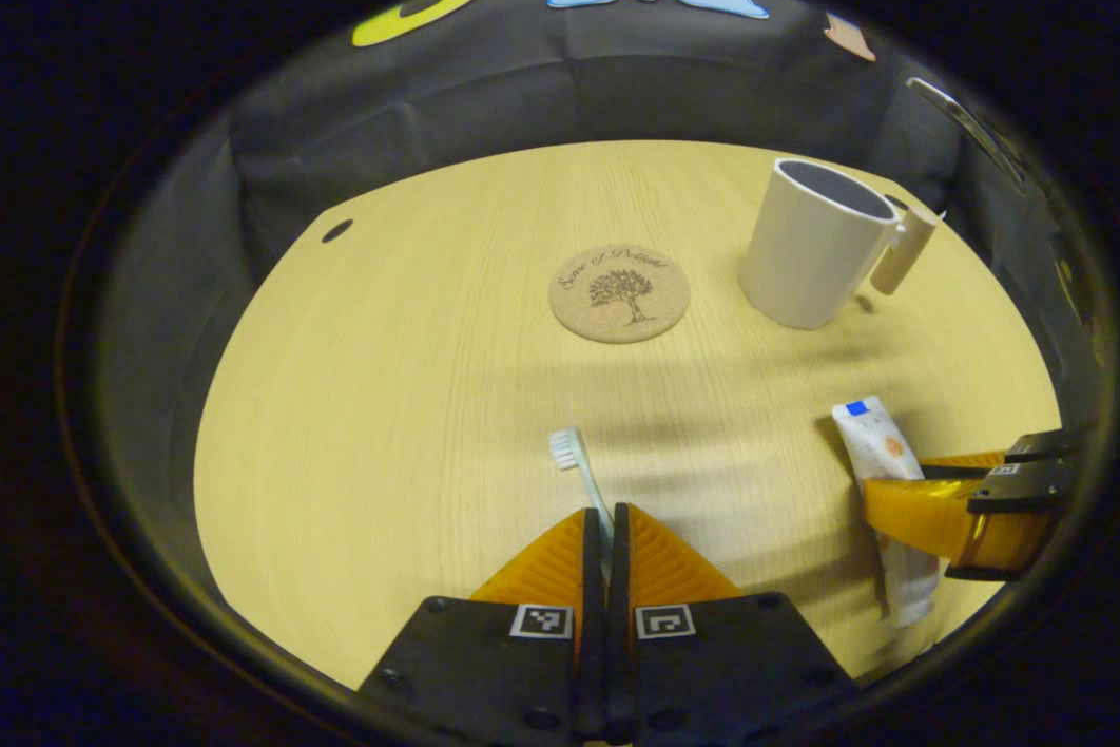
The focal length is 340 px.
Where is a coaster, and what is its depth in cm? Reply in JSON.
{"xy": [618, 286], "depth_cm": 24.4}
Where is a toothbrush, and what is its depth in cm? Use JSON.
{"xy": [566, 442], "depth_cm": 18.5}
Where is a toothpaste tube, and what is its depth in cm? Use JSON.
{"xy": [875, 444], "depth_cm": 14.3}
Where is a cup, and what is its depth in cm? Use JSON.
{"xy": [829, 223], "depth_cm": 13.4}
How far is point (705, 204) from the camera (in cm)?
30.9
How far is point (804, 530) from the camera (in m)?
0.150
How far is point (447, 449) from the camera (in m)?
0.188
